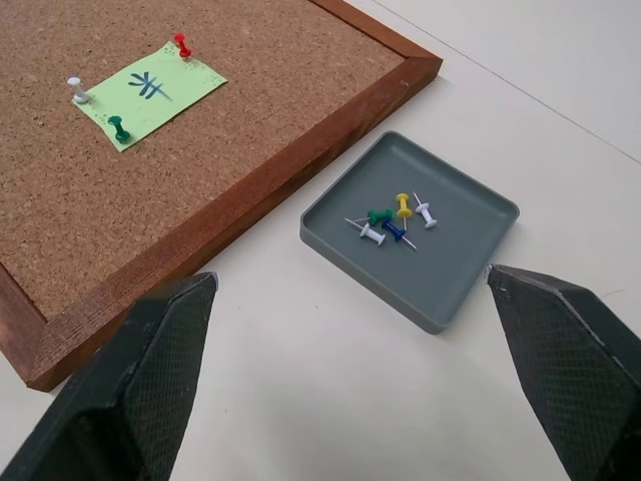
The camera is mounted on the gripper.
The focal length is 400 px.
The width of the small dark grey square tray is 9.1 centimetres.
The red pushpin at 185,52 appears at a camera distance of 24.8 centimetres.
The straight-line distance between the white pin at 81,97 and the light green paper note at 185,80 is 6.0 centimetres.
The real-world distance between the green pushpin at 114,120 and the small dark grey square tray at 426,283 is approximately 18.6 centimetres.
